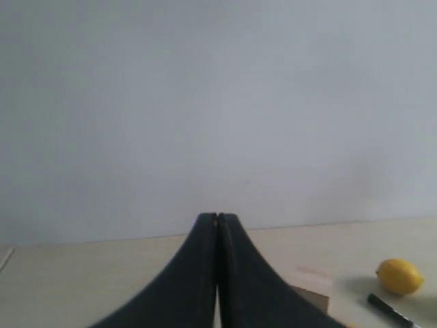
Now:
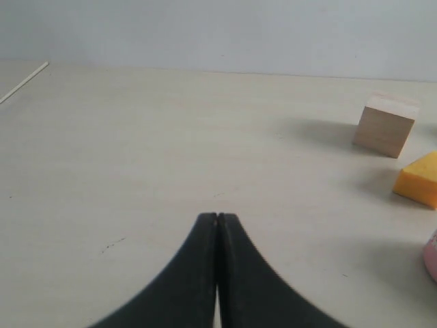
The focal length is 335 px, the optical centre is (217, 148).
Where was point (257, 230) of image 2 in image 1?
out of view
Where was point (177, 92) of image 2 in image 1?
[136, 268]
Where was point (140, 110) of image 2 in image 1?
[103, 299]
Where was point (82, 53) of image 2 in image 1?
[47, 235]
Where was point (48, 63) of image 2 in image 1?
[13, 248]
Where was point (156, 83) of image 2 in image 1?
[116, 259]
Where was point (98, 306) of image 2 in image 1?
out of view
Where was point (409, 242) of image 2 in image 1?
out of view
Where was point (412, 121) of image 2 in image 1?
[327, 297]
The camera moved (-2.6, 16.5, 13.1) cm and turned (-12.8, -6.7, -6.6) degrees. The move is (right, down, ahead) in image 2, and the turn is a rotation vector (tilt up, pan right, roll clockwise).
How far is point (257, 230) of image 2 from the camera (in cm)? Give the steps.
Same point in image 1: out of view, so can't triangulate
Depth by eye: about 34.1 cm
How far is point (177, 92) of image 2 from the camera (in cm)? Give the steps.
Same point in image 1: (136, 268)
Lens distortion: small
Corrected for the turn = (136, 268) rotated by (12.8, 6.7, 6.6) degrees = (171, 180)
Parallax in y = 180 - 92 = 88 px
Pixels from centre = 180 - 148 = 32 px
Depth = (focal length * move down - pixels from centre * move ahead) / parallax = (335 * 16.5 - 32 * 13.1) / 88 = (5527.5 - 419.2) / 88 = 5108.3 / 88 = 58.0 cm
